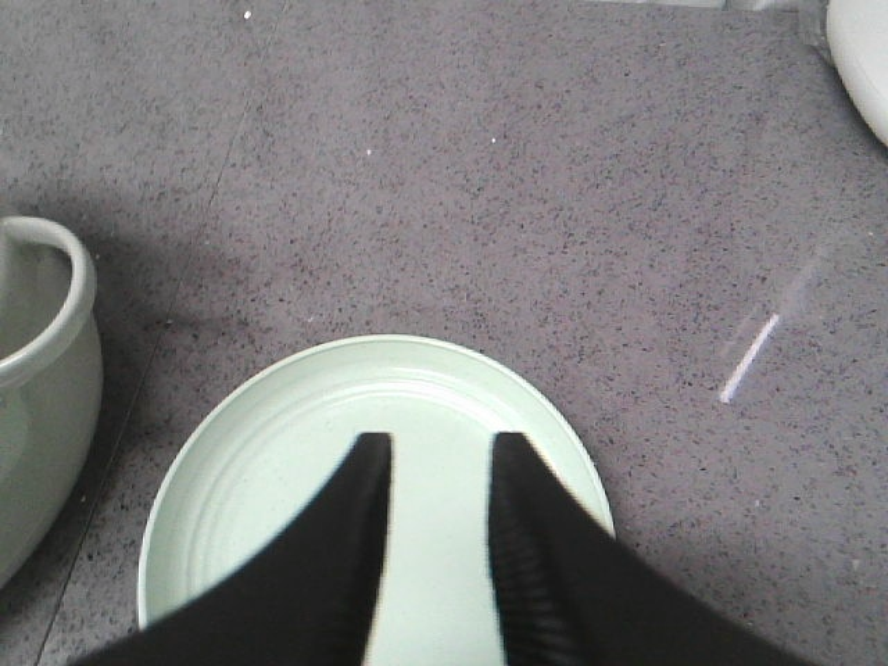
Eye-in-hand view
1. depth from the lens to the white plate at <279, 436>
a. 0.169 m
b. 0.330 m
b. 0.330 m
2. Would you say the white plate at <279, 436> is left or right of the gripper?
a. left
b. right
a. left
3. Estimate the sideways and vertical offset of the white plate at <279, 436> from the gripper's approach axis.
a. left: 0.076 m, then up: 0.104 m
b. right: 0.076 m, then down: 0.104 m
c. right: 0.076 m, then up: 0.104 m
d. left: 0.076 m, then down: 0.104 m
d. left: 0.076 m, then down: 0.104 m
